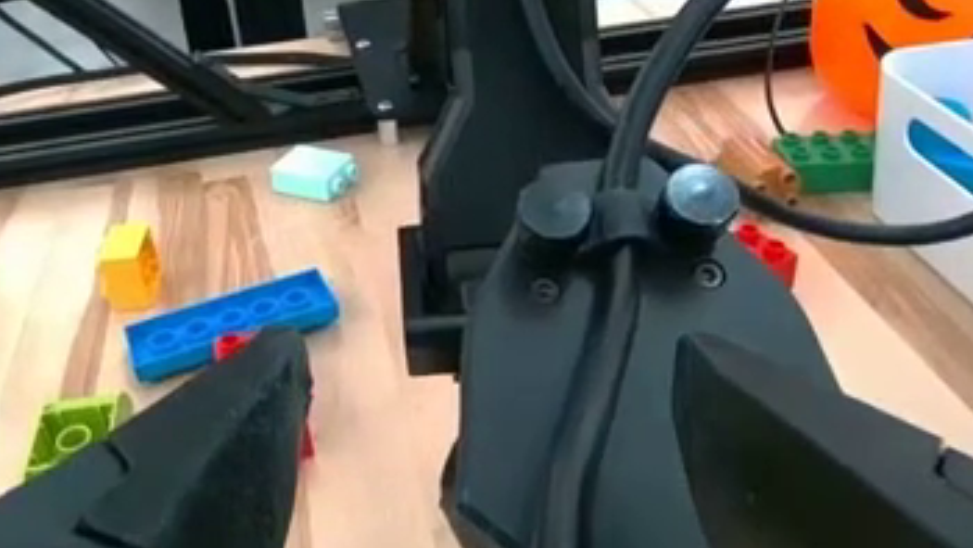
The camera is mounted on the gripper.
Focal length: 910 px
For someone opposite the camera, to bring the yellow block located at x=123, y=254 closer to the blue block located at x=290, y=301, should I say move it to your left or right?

left

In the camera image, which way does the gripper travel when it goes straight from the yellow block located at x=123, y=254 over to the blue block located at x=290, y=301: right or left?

right

